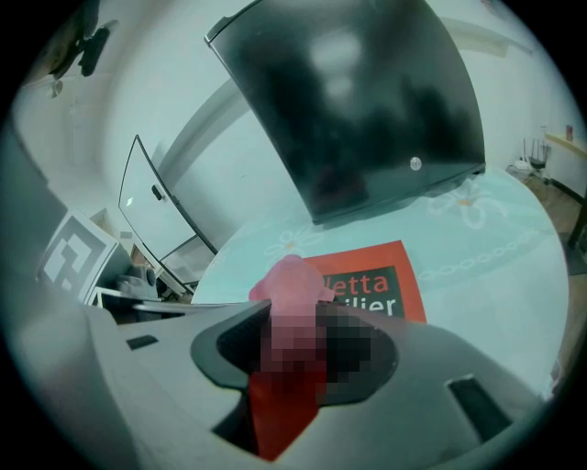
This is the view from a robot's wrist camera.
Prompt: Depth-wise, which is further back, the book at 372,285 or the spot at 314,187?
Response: That would be the spot at 314,187.

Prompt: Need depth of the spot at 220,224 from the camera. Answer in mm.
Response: 1136 mm or so.

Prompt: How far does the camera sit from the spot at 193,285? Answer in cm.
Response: Maybe 167.4 cm.

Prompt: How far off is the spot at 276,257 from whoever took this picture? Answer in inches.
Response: It's roughly 11.8 in from the lens.

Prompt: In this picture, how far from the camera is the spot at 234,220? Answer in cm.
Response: 108.5 cm.

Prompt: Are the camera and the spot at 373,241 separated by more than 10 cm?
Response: yes

